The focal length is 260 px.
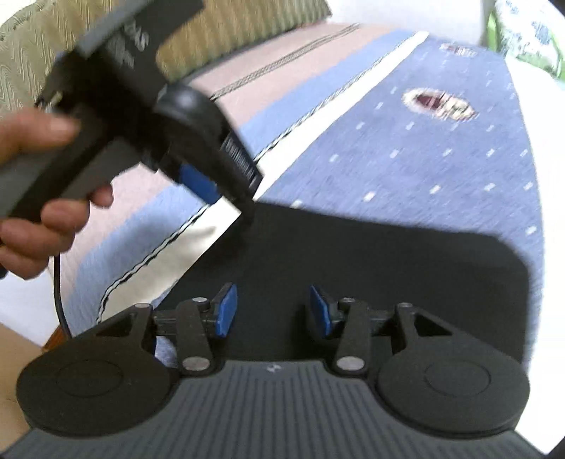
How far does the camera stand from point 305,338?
17.5cm

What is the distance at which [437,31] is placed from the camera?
1142 mm

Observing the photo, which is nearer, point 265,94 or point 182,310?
point 182,310

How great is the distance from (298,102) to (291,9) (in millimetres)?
1039

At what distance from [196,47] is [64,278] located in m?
0.897

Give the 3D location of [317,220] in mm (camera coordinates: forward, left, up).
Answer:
(275, -45, 3)

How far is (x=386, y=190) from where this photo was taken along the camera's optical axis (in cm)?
29.8

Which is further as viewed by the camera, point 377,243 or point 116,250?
point 116,250

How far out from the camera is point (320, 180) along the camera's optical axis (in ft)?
1.098

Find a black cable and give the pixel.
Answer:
[57, 300]

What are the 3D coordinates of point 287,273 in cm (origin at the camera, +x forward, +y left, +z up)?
(21.7, -1.0, -4.1)

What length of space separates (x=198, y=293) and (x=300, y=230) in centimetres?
11.9

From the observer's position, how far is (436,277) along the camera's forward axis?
0.184 m

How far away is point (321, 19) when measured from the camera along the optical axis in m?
1.256

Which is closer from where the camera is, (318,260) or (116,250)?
(318,260)

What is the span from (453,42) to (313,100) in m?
0.866

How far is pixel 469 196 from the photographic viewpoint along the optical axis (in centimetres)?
26.2

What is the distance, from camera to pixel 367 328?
0.074 m
